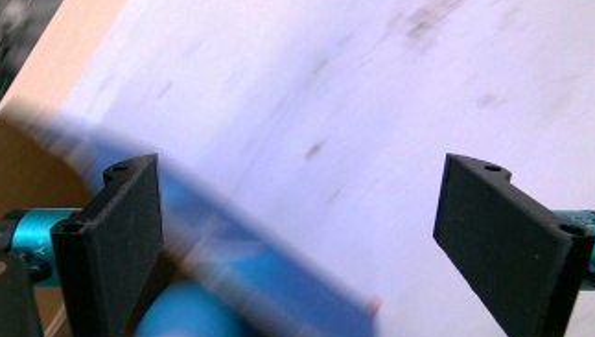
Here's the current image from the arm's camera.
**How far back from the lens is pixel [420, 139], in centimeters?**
Close to 33.4 cm.

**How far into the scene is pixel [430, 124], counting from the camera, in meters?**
That's 0.334 m.

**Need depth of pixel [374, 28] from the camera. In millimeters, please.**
About 352 mm from the camera.

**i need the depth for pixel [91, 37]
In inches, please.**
Somewhere near 16.4 in.

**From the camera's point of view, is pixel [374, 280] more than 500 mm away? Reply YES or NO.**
NO

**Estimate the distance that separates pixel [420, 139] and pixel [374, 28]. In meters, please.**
Around 0.104 m, point to point.

